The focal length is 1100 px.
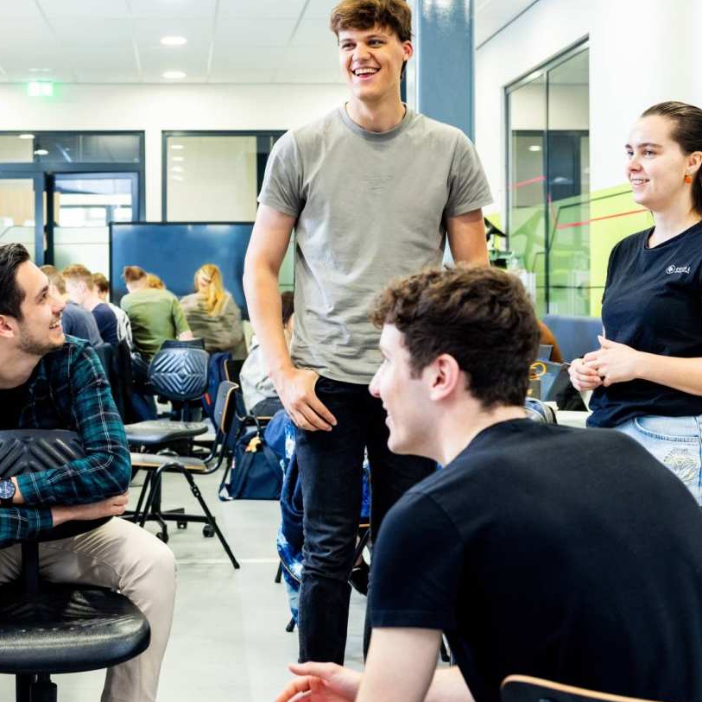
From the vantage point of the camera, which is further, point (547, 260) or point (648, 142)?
point (547, 260)

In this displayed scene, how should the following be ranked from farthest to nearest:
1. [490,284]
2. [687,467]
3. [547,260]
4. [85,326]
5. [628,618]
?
[547,260] → [85,326] → [687,467] → [490,284] → [628,618]

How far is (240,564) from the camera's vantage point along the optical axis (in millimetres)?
4673

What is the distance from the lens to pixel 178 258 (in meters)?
11.0

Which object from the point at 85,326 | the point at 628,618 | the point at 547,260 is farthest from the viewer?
the point at 547,260

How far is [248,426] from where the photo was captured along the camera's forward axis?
5266 mm

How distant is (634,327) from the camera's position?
2.33 meters

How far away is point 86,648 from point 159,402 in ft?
26.7

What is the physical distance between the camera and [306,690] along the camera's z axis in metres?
1.44

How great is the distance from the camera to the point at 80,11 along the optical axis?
876 cm

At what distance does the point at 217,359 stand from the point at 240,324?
5.50 feet

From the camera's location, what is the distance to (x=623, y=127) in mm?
7128

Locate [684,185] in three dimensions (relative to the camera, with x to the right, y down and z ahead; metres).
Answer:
(0.70, -0.35, 2.34)

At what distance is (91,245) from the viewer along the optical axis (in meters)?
12.1

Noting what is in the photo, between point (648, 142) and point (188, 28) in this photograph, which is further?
point (188, 28)

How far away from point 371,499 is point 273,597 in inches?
75.1

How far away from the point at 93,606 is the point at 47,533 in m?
0.18

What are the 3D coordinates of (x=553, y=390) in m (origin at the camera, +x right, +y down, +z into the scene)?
(0.85, 0.17, 4.66)

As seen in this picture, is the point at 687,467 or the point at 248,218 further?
the point at 248,218

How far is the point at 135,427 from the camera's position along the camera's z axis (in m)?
5.07

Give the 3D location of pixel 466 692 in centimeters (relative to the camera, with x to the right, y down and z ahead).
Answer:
(15, 43, 139)

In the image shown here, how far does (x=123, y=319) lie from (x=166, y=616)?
5.77 m

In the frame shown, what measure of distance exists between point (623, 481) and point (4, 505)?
1476mm
